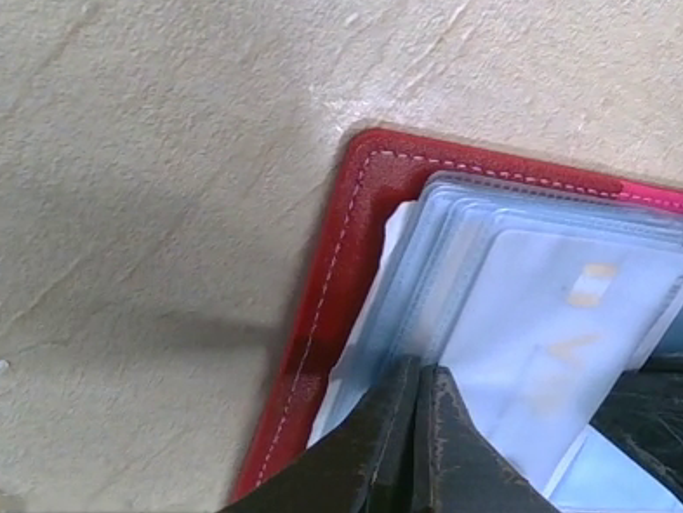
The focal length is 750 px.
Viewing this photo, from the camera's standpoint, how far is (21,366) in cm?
13.8

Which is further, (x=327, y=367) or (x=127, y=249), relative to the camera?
(x=327, y=367)

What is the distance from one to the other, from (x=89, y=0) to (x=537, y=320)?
99 mm

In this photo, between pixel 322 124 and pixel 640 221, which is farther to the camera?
pixel 640 221

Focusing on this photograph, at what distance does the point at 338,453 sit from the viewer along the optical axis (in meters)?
0.096

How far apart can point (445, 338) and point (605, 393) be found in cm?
4.8

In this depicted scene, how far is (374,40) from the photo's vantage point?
0.388ft

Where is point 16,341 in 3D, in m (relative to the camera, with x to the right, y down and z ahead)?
(-0.054, 0.014, 0.135)

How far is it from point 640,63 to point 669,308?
2.21 inches

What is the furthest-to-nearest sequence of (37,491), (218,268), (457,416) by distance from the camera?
(37,491), (218,268), (457,416)

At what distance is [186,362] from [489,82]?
0.076 m

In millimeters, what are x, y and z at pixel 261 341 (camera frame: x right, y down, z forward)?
(-15, 16, 148)

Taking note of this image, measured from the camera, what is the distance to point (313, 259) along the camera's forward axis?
14.0 centimetres

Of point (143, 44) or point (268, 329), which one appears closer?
point (143, 44)

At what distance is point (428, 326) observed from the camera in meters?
0.146

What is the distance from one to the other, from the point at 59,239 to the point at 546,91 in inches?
3.36

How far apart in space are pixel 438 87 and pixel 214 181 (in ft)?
0.132

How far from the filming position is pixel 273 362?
15.2 centimetres

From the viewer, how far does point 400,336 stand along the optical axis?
147 millimetres

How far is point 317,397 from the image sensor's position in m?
0.158

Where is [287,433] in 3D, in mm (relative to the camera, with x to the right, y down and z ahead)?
(-11, 38, 162)

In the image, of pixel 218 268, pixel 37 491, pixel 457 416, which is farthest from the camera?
pixel 37 491

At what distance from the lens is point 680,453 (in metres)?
0.160
